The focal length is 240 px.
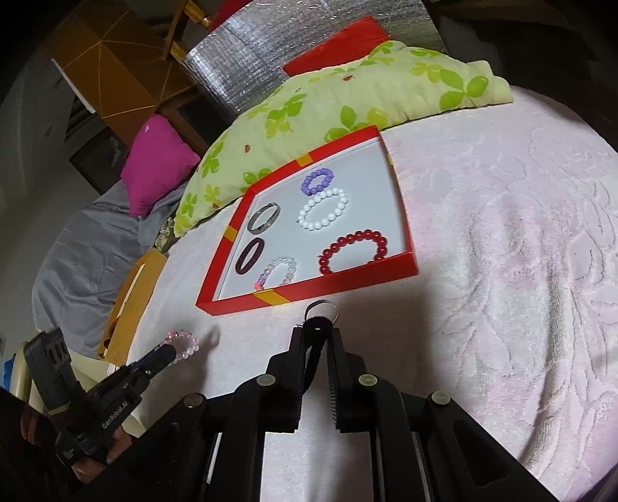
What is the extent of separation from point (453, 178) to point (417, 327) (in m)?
0.17

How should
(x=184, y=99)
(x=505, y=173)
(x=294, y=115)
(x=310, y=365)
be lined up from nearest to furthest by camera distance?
1. (x=310, y=365)
2. (x=505, y=173)
3. (x=294, y=115)
4. (x=184, y=99)

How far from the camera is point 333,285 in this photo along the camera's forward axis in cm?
20.1

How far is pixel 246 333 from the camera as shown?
0.816 feet

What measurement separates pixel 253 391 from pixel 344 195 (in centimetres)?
25.2

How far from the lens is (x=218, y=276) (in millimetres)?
328

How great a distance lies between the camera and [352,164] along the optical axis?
1.037ft

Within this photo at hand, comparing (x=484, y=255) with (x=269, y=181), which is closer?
(x=484, y=255)

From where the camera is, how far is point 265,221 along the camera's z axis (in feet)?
1.16

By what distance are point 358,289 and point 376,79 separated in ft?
1.18

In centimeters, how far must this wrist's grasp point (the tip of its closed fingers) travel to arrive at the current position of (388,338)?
6.5

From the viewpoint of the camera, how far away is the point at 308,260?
0.25 m

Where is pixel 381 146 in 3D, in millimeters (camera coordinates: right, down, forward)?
(102, -187, 307)

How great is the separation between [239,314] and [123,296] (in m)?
0.63

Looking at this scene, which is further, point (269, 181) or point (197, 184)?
point (197, 184)

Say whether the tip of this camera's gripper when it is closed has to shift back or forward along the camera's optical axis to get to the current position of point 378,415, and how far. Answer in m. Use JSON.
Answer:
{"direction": "back", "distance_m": 0.068}

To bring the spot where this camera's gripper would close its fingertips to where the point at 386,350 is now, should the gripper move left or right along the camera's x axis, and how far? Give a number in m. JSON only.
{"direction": "right", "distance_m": 0.052}

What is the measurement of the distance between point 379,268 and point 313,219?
0.458 feet

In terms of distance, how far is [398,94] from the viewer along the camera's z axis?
0.958 feet

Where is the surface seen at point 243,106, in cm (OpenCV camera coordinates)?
(-31.8, -76.0, 85.7)

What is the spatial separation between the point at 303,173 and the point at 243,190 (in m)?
0.18

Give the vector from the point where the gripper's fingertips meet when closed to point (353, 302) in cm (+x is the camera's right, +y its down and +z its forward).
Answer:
(3.3, -1.1, 6.8)

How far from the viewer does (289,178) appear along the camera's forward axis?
0.40m

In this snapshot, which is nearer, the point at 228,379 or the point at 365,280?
the point at 365,280

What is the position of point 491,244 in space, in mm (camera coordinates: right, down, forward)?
(147, -23, 154)

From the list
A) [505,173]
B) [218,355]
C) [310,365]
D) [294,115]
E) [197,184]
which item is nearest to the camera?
[310,365]

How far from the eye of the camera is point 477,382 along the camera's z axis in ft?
0.36
